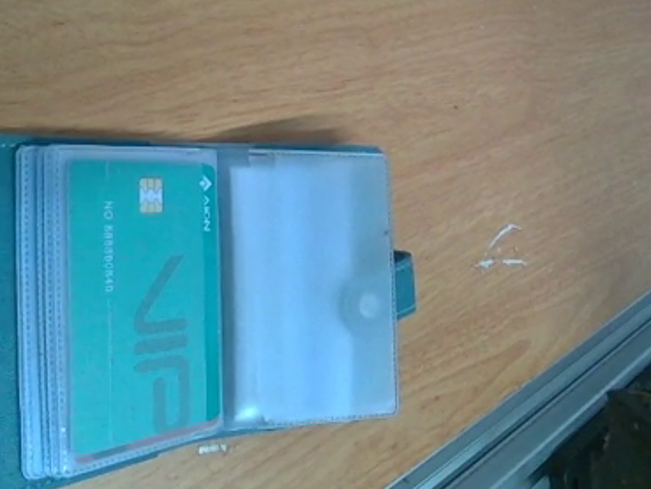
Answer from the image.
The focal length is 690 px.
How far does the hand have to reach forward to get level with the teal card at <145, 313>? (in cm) 10.3 cm.
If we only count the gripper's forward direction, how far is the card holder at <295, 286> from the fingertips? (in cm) 13.3 cm.
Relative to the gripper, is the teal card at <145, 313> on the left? Yes.
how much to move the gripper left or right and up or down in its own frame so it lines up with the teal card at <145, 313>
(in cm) Left: 4.1 cm / down: 5.7 cm.
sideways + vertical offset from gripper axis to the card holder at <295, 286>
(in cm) Right: 0.6 cm / down: 6.8 cm.
